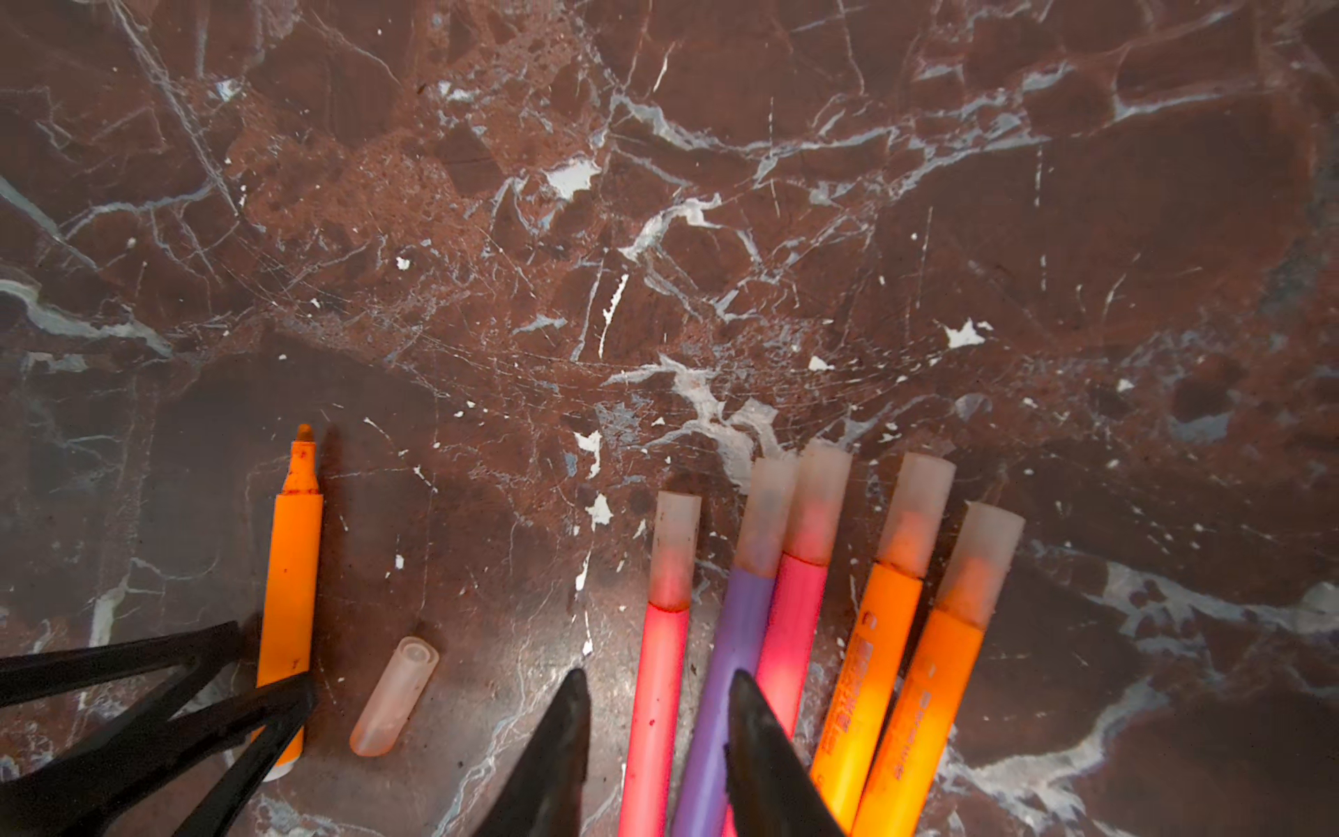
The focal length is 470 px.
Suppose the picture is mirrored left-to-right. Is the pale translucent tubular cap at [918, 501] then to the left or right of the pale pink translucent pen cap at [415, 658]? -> left
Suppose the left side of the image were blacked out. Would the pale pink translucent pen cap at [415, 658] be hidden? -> yes
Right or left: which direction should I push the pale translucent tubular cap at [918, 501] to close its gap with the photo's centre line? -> left
